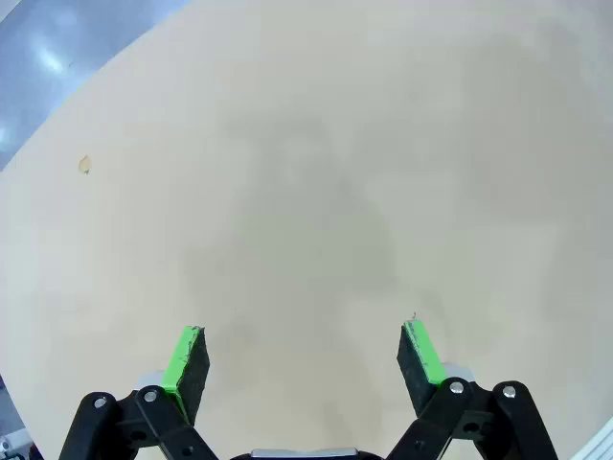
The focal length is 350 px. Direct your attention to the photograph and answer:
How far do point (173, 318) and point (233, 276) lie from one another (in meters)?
0.063

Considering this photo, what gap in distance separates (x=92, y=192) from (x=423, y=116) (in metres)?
0.306

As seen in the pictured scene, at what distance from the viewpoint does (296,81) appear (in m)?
0.278

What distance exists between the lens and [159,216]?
27.5 centimetres

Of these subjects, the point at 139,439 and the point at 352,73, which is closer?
the point at 139,439

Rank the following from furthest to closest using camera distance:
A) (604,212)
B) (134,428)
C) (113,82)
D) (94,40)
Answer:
(94,40), (113,82), (604,212), (134,428)

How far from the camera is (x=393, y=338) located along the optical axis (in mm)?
245

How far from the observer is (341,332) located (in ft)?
0.817

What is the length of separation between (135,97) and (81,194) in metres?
0.108

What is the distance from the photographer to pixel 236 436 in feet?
0.808

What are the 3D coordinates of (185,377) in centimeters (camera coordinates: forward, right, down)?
(11.1, -4.2, 5.0)

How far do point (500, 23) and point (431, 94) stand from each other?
13.4 cm

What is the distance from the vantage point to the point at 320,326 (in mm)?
251

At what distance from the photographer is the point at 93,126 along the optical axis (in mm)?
296

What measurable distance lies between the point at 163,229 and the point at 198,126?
0.308 feet

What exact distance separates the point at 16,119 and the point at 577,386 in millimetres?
2121

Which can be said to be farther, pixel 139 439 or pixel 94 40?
pixel 94 40

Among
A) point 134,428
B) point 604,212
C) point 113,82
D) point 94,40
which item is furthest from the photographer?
point 94,40

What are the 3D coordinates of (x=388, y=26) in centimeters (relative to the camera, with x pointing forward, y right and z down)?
(27.7, 7.8, -19.6)

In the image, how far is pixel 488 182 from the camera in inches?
9.87

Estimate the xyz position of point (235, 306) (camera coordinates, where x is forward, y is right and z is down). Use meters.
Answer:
(0.259, -0.054, 0.054)

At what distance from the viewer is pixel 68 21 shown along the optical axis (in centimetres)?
129.6

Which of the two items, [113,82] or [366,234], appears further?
[113,82]
